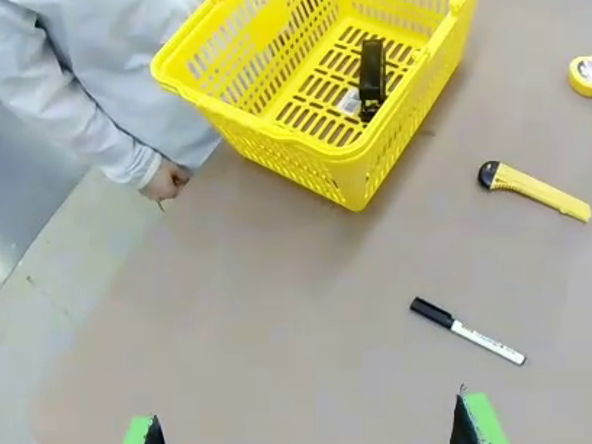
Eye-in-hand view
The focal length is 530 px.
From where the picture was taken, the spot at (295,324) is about 57 centimetres away.
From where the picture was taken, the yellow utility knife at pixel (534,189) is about 57 centimetres away.
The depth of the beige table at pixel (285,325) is 58 centimetres.
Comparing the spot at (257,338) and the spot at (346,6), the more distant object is the spot at (346,6).
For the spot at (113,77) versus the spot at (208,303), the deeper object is the spot at (113,77).
